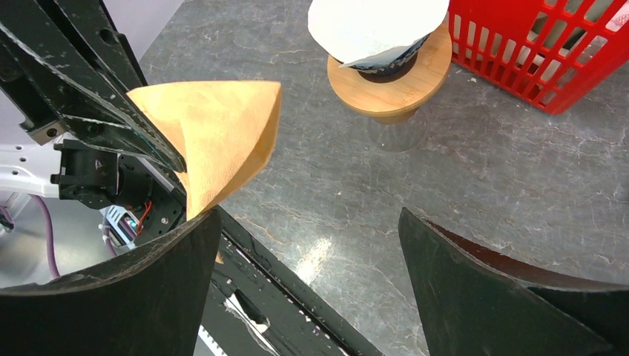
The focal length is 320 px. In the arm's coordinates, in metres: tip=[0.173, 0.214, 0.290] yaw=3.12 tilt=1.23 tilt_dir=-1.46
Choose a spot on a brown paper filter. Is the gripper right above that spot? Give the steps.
Brown paper filter: at (215, 118)
Going straight down, the gripper lands at: (388, 258)
Error right in the image: about -0.031 m
Error up in the image: about 0.039 m
Image right, in the arm's axes = (cos(yaw), sin(yaw)) = (cos(3.12), sin(3.12)) = (-1.000, 0.022)
Image up, in the arm's axes = (-sin(yaw), cos(yaw)) = (-0.022, -1.000)
Move = error right * image right + error up * image up = -0.031 * (-1.000, 0.022) + 0.039 * (-0.022, -1.000) = (0.030, -0.040) m
Goal = tip + move = (0.173, 0.214) + (0.030, -0.040) = (0.203, 0.174) m
Distance to move = sqrt(0.030^2 + (-0.040)^2) = 0.050 m
Lined up (within 0.02 m)? 0.050 >= 0.02, so no
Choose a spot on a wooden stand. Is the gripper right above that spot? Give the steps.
Wooden stand: at (385, 99)
Going straight down, the gripper lands at: (388, 258)
Error right in the image: about 0.027 m
Error up in the image: about 0.134 m
Image right, in the arm's axes = (cos(yaw), sin(yaw)) = (cos(3.12), sin(3.12)) = (-1.000, 0.022)
Image up, in the arm's axes = (-sin(yaw), cos(yaw)) = (-0.022, -1.000)
Move = error right * image right + error up * image up = 0.027 * (-1.000, 0.022) + 0.134 * (-0.022, -1.000) = (-0.030, -0.133) m
Goal = tip + move = (0.173, 0.214) + (-0.030, -0.133) = (0.143, 0.081) m
Distance to move = sqrt((-0.030)^2 + (-0.133)^2) = 0.136 m
Lined up (within 0.02 m)? 0.136 >= 0.02, so no
